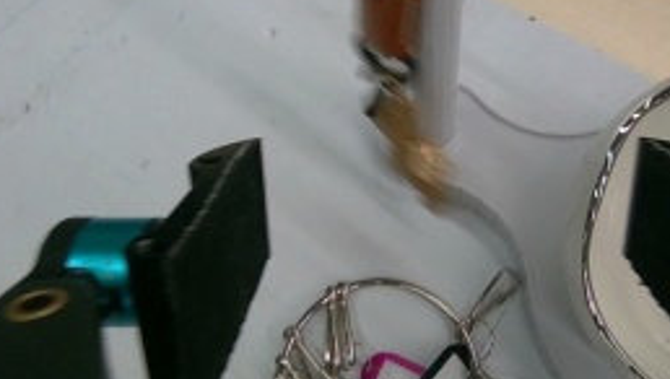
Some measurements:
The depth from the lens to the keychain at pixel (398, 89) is 21.2 cm.
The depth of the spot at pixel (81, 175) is 31.1 cm.
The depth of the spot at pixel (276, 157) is 29.8 cm.
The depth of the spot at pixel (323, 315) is 26.4 cm.
